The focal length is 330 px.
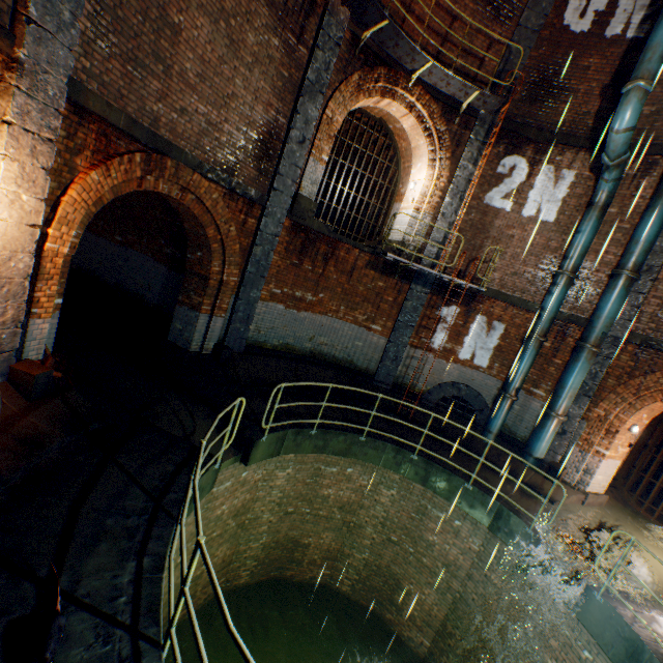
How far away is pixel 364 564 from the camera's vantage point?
378 inches

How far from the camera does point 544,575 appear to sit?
279 inches

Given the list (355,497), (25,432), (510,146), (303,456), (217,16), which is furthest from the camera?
(510,146)

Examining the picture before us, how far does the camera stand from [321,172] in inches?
379

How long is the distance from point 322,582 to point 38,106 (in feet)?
40.3

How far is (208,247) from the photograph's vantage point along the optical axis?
8328 mm

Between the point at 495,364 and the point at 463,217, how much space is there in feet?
16.4

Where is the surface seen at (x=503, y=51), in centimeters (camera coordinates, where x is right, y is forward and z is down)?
(472, 908, -767)

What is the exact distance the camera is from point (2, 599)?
9.69 feet

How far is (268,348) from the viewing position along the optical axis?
10.6 metres

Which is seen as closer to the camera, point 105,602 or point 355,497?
point 105,602

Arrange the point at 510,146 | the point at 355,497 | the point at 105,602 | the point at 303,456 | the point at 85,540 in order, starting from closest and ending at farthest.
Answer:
the point at 105,602 → the point at 85,540 → the point at 303,456 → the point at 355,497 → the point at 510,146

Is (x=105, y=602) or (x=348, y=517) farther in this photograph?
(x=348, y=517)

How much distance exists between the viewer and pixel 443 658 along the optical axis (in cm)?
842

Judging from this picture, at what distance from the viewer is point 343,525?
9.53 meters

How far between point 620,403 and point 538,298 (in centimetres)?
358

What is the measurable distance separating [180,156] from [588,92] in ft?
38.2

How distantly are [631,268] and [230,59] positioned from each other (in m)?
11.0

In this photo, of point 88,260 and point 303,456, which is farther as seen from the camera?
point 88,260

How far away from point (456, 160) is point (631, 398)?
8.50m

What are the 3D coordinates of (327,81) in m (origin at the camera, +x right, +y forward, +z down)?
(-0.09, 8.59, -6.48)

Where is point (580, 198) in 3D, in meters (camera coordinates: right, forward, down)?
(7.53, 10.02, -4.02)

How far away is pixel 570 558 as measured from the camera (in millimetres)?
7203
